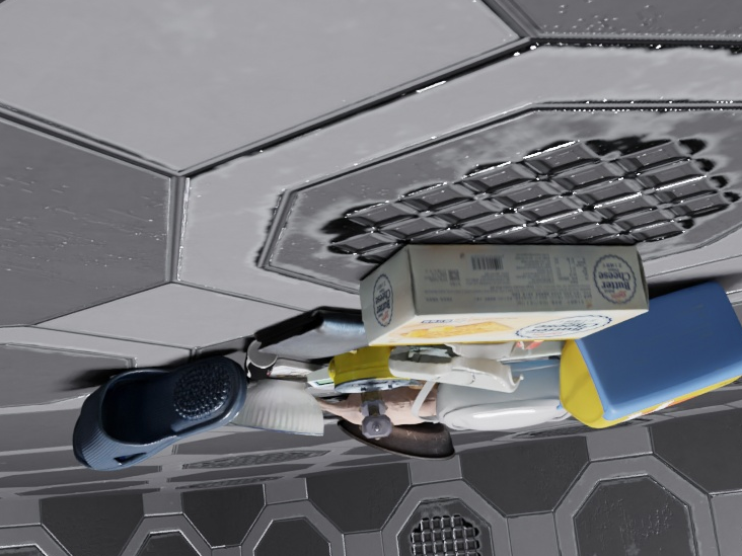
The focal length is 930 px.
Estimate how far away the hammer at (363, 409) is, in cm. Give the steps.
Edge pixels: (318, 405), (419, 391)
Actual size across the view ≈ 11.7 cm
Size in the image = √((419 − 318)² + (405 − 391)²) = 102 px
Depth = focal length × actual size / size in the image = 930 × 11.7 / 102 = 106.7 cm
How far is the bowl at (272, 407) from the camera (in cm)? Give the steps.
Edge pixels: (232, 420), (323, 433)
Actual size across the view ≈ 11.4 cm
Size in the image = √((323 − 232)² + (433 − 420)²) = 92 px
Depth = focal length × actual size / size in the image = 930 × 11.4 / 92 = 115.2 cm
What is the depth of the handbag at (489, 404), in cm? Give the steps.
Edge pixels: (436, 409), (559, 388)
Actual size across the view ≈ 16.3 cm
Size in the image = √((559 − 436)² + (409 − 388)²) = 125 px
Depth = focal length × actual size / size in the image = 930 × 16.3 / 125 = 121.3 cm
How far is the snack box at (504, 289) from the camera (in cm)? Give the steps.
Edge pixels: (360, 297), (646, 288)
Actual size across the view ≈ 23.1 cm
Size in the image = √((646 − 360)² + (297 − 288)²) = 286 px
Depth = focal length × actual size / size in the image = 930 × 23.1 / 286 = 75.1 cm
